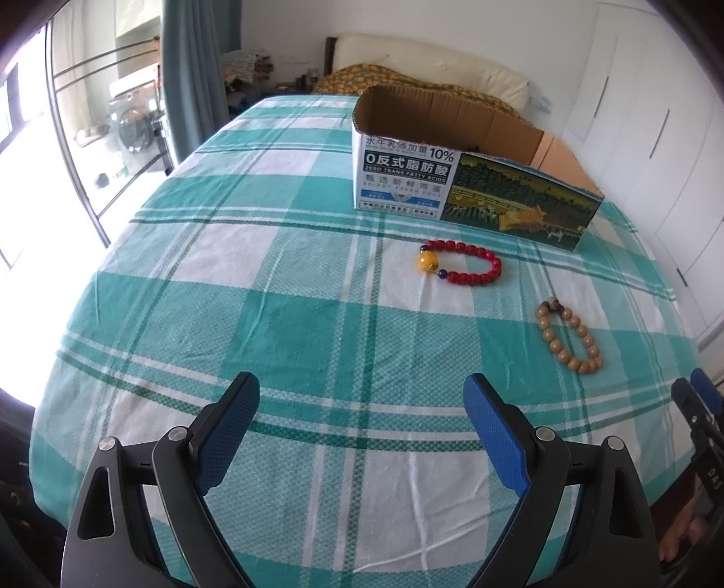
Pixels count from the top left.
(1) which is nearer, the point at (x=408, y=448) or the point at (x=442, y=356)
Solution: point at (x=408, y=448)
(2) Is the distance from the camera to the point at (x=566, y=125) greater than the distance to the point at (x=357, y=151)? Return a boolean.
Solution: true
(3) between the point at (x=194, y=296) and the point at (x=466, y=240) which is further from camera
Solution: point at (x=466, y=240)
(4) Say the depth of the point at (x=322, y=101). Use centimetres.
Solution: 53.8
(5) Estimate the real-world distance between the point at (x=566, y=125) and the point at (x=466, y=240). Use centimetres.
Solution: 306.2
